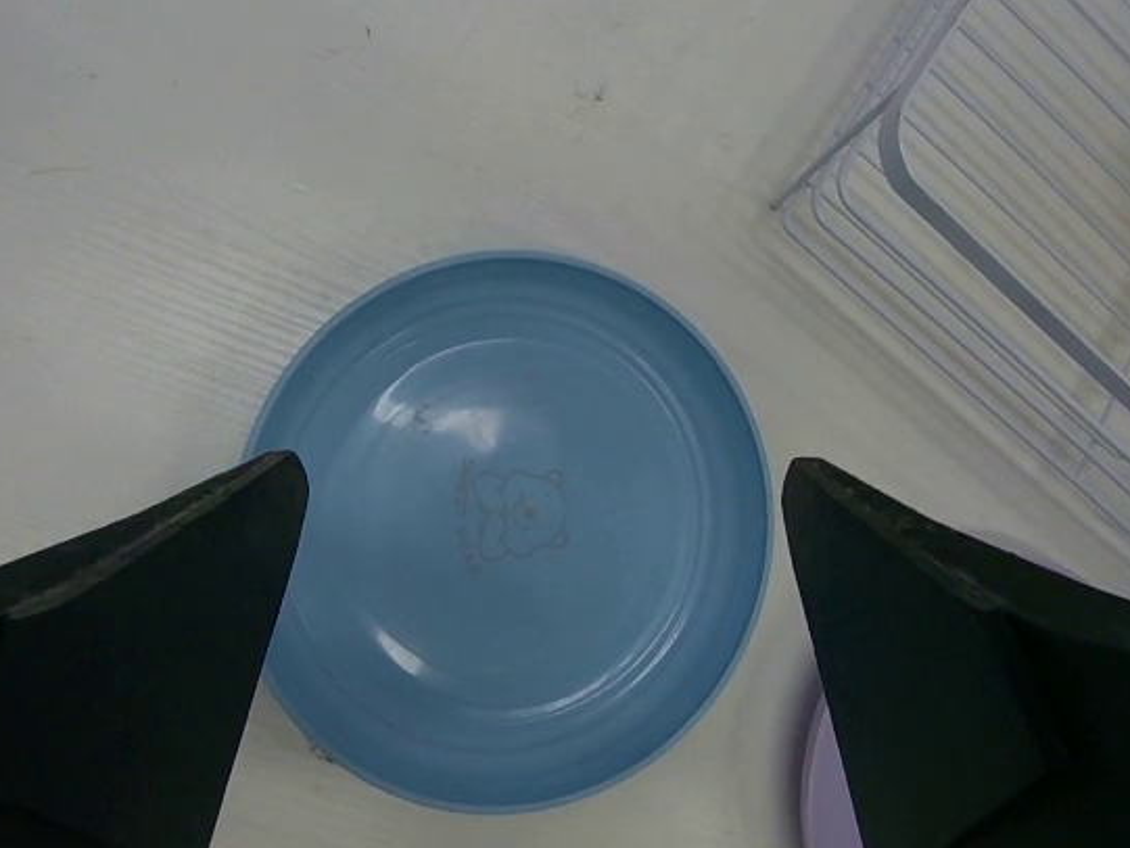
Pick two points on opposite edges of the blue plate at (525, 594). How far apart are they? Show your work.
Actual size: about 19.9 cm
Edge pixels: (491, 256), (536, 808)
Apparent size = sqrt((536 - 491)^2 + (808 - 256)^2) = 554 px
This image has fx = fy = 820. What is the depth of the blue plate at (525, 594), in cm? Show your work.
Depth = focal length * actual size / apparent size = 820 * 19.9 / 554 = 29.5 cm
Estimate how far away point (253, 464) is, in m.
0.135
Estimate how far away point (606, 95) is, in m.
0.341
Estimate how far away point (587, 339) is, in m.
0.319
